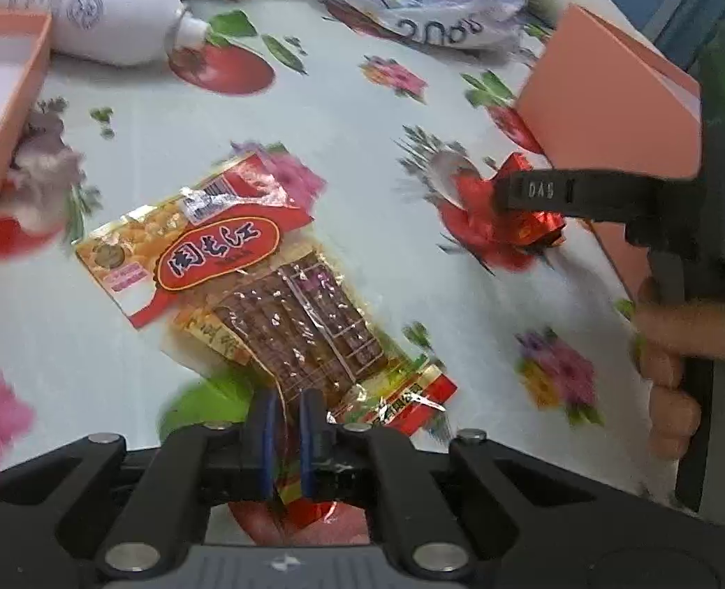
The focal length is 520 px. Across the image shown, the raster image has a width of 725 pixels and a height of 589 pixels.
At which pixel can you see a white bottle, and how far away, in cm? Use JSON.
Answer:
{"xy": [31, 3], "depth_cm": 21.0}

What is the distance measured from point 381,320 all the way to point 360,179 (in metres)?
0.09

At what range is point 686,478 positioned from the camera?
7.18 inches

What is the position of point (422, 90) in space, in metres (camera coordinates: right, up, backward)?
(0.050, 0.157, -0.384)

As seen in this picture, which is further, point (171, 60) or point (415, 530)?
point (171, 60)

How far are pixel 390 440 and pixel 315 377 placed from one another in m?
0.07

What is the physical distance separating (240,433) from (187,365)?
0.247 feet

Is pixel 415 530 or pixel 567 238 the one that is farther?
pixel 567 238

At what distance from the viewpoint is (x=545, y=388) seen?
23.8cm

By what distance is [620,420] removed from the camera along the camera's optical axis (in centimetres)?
24.6

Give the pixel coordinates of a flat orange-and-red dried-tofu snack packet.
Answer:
(248, 289)

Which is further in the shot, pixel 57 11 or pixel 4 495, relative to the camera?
pixel 57 11

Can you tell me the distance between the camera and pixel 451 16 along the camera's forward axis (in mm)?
419

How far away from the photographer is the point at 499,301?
26.4 cm

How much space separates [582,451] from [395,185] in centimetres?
17.2

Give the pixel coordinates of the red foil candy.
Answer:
(541, 223)

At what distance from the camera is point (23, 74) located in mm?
179

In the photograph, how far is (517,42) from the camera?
49.8 cm

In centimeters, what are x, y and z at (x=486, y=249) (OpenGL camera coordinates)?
(7.0, 2.5, -28.9)

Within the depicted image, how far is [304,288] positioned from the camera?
0.593 feet
